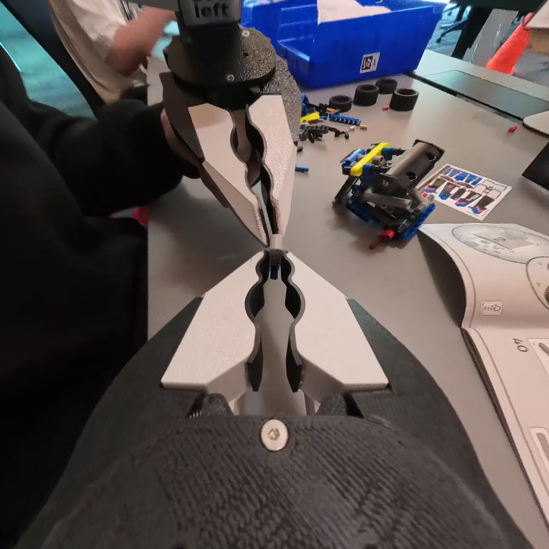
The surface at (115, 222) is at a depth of 26.1 cm.
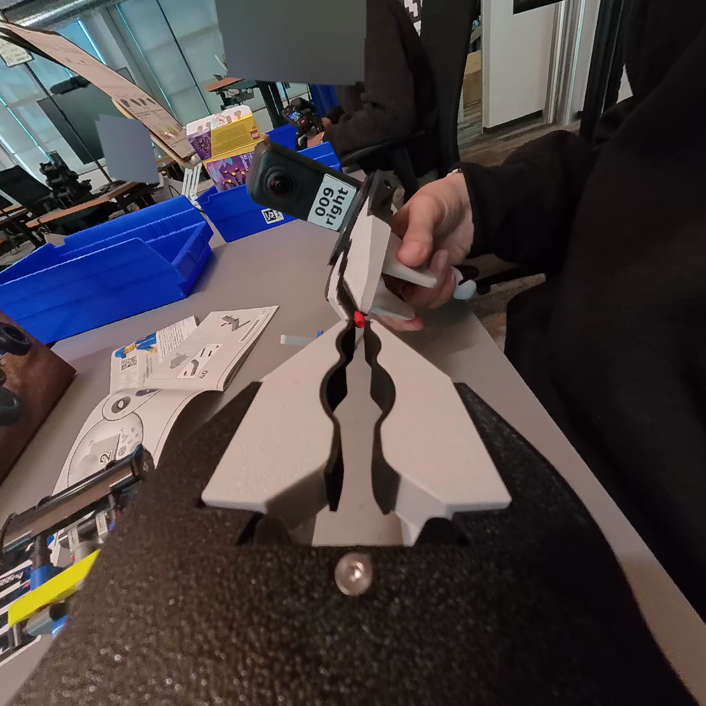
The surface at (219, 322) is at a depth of 39.7 cm.
